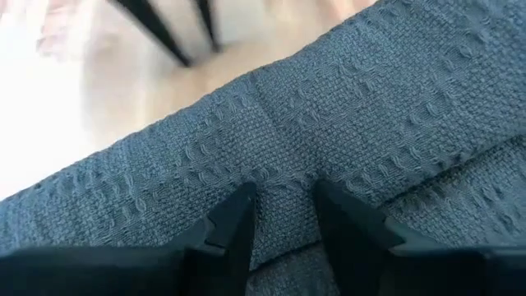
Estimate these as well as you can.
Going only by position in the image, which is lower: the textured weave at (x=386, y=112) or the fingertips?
The fingertips
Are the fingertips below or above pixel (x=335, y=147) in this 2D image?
Below
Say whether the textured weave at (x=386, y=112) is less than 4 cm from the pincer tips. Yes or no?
No
